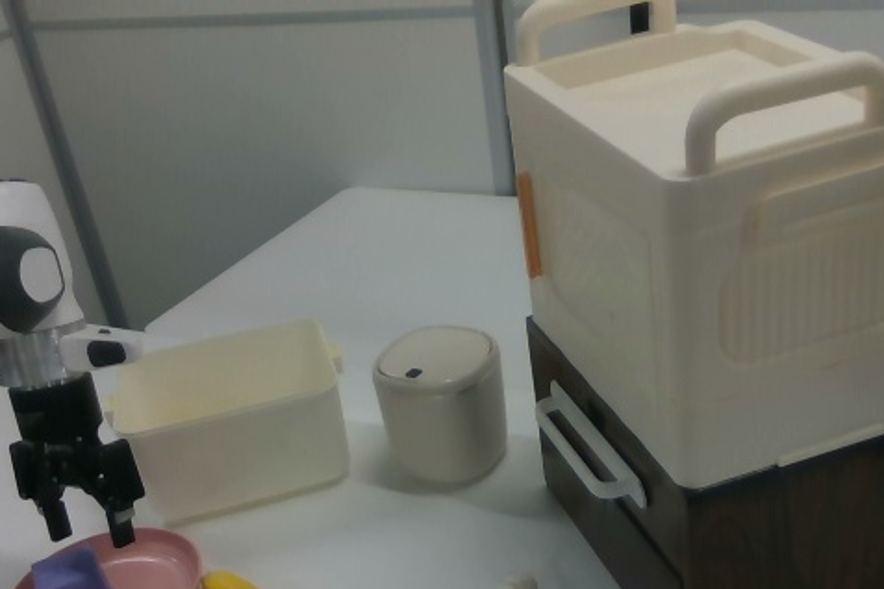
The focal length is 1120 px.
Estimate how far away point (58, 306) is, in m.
1.02
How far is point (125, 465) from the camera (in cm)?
105.0
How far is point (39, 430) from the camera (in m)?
1.04
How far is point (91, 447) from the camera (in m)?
1.06
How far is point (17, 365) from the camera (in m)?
1.01
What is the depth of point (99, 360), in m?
1.04
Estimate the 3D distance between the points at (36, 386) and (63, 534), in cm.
17.4
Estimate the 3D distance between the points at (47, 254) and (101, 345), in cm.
10.2
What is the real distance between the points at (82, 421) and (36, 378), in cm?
5.8
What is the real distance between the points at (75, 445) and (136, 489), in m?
0.07
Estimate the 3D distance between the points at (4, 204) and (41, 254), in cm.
6.0
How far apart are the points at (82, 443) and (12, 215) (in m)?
0.22
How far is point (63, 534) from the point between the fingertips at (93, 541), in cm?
4.4
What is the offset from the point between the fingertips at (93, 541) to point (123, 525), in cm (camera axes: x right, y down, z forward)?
4.2, -1.9, -4.0
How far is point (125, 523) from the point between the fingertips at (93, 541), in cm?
6.1
